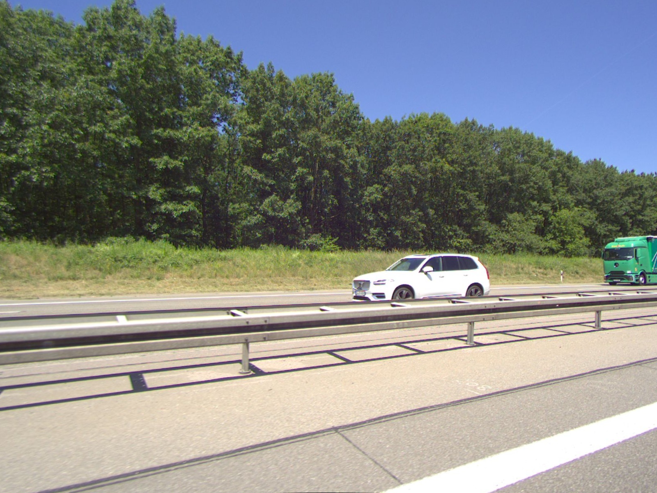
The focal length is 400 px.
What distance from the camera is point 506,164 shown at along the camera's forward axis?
58183 millimetres

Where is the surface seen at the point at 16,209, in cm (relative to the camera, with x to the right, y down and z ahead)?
(-2373, -270, 3086)

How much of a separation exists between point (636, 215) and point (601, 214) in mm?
5803

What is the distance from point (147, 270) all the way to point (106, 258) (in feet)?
7.27

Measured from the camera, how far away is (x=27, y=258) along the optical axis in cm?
2163

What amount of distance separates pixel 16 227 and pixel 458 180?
49.0 metres

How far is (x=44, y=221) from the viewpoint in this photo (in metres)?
33.3

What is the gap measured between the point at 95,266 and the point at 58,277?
1.89 m

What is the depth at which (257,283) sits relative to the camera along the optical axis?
2466 cm

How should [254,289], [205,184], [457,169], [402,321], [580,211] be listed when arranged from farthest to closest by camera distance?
[580,211], [457,169], [205,184], [254,289], [402,321]

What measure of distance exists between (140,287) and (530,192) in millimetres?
56748

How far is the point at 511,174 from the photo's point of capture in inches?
2291

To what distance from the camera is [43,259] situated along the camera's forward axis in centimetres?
2199

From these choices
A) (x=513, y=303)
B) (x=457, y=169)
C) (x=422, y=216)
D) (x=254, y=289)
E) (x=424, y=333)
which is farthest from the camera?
(x=457, y=169)

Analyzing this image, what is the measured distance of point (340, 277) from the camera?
28.7m

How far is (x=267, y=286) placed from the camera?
24.4m

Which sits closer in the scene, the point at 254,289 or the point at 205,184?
the point at 254,289

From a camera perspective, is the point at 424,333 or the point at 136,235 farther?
the point at 136,235

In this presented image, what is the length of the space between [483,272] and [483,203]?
154 ft

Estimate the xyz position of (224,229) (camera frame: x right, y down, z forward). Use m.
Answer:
(-12.02, -1.93, 46.82)

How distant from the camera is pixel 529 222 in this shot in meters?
54.6

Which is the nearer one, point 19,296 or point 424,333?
point 424,333

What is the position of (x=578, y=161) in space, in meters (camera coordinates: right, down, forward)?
(47.08, -15.30, 75.94)
